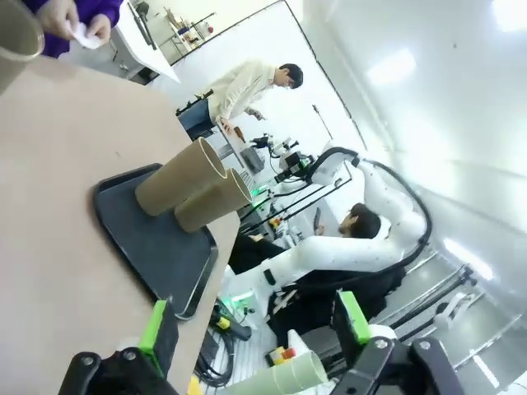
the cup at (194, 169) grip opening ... 71 millimetres
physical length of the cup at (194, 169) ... 171 millimetres
